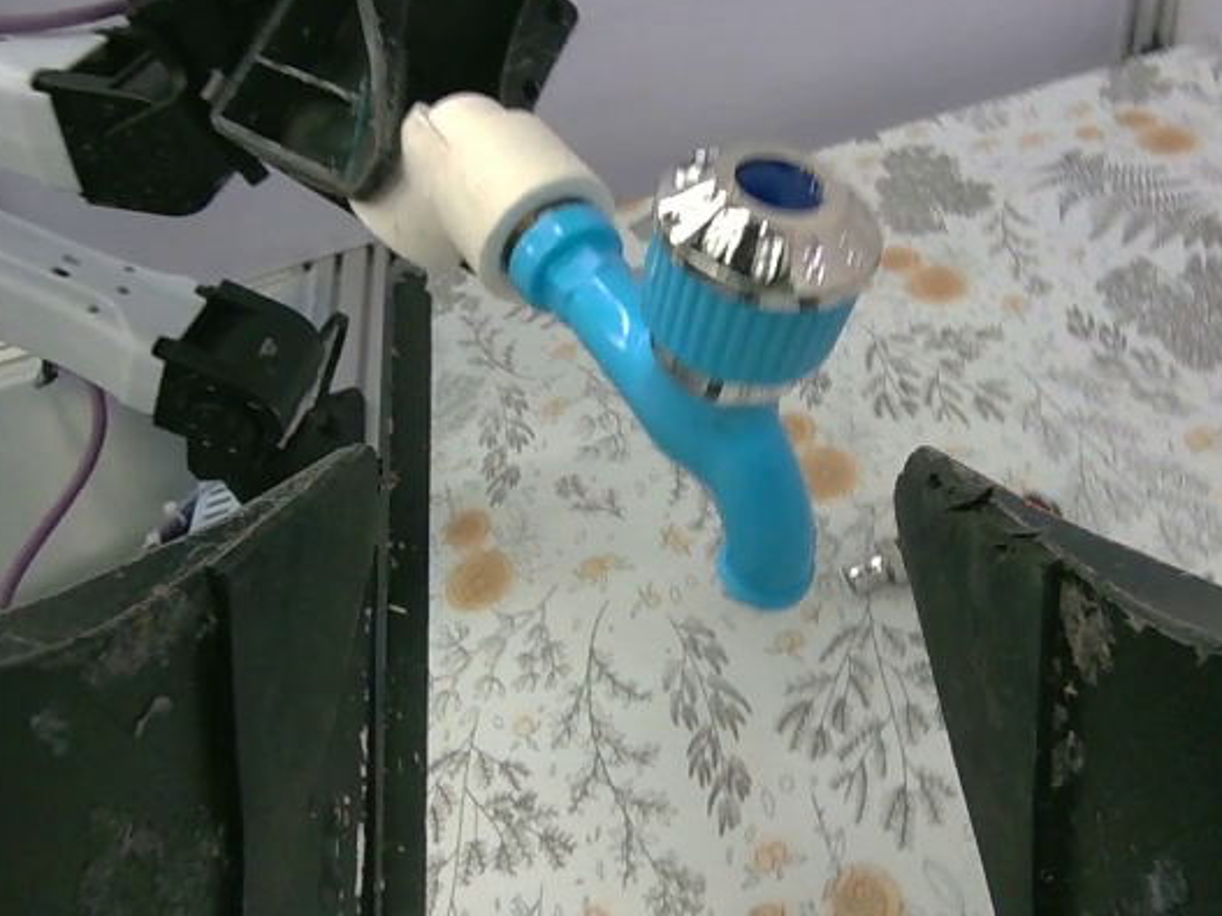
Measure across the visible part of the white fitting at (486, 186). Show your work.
Physical size: about 4.7 cm
Edges: (413, 261), (545, 128)
Apparent size = sqrt((545 - 413)^2 + (261 - 128)^2) = 187 px
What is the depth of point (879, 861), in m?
0.358
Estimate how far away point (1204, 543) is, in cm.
43.1
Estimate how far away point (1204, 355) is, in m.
0.517
